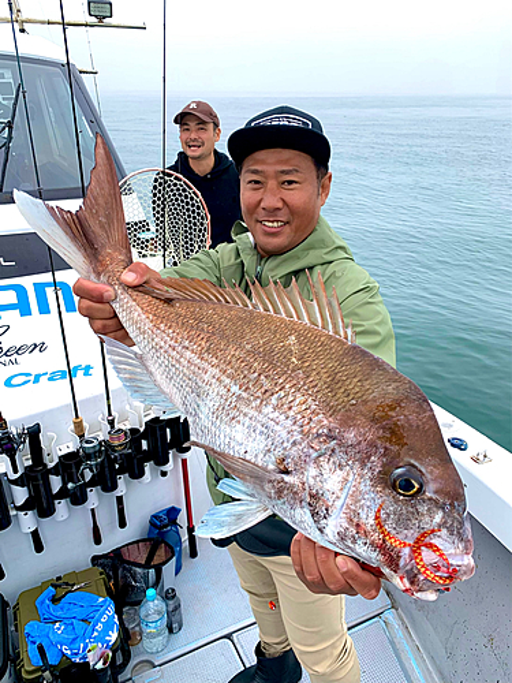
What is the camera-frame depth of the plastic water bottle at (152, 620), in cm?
251.2
